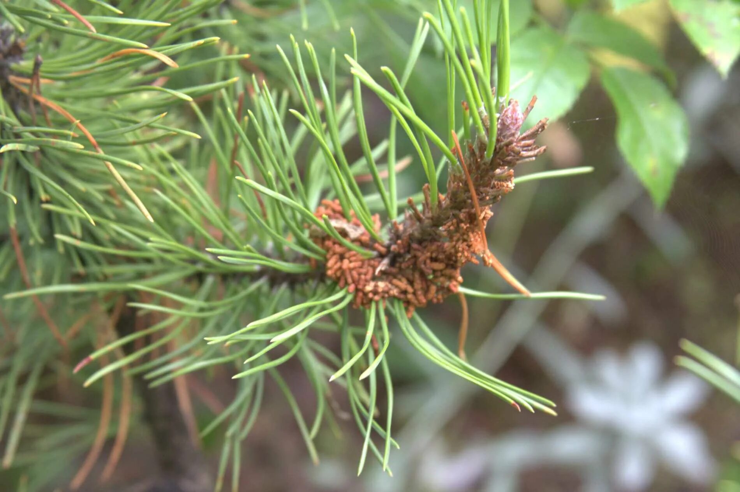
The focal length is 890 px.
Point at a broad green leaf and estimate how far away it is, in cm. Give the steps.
Location: (648, 128)
Endpoints: (624, 68), (667, 198)
Span in the image = √((667 − 624)² + (198 − 68)²) = 137 px
Physical span ≈ 4.0 cm
Depth = focal length × physical span ÷ span in the image = 890 × 4.0 ÷ 137 = 26.0 cm
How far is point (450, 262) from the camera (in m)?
0.21
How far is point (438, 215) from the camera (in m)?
0.20
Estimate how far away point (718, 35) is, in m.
0.25
